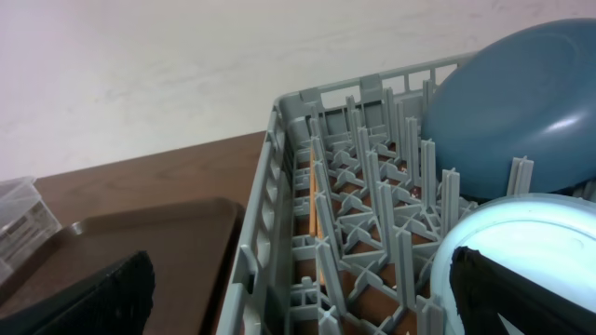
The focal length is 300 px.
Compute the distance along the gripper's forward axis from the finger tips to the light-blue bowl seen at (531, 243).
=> roughly 5 cm
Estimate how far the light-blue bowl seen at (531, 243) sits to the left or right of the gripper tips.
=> right: 12 cm
